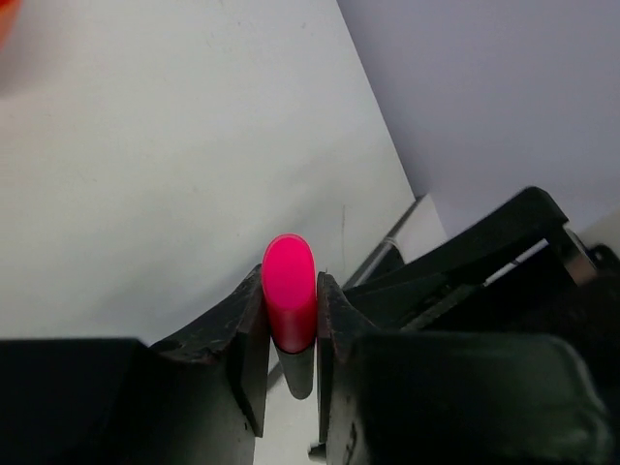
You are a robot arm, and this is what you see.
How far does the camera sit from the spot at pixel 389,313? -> 18.7 centimeters or so.
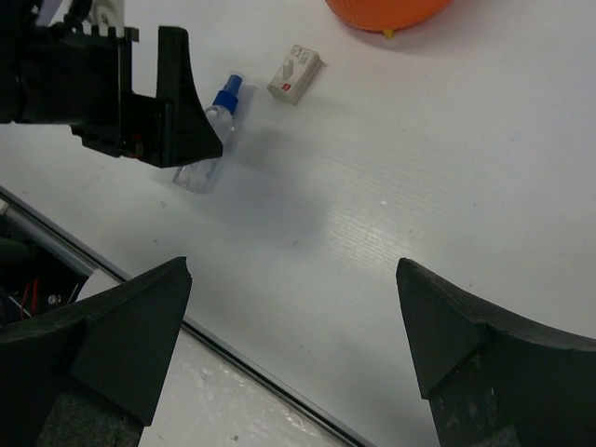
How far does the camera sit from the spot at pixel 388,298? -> 28.6 centimeters or so.
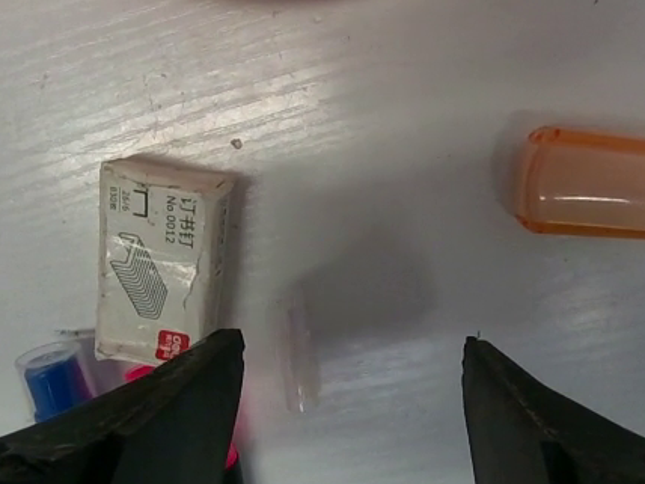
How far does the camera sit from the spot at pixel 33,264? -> 17.6 centimeters or so.
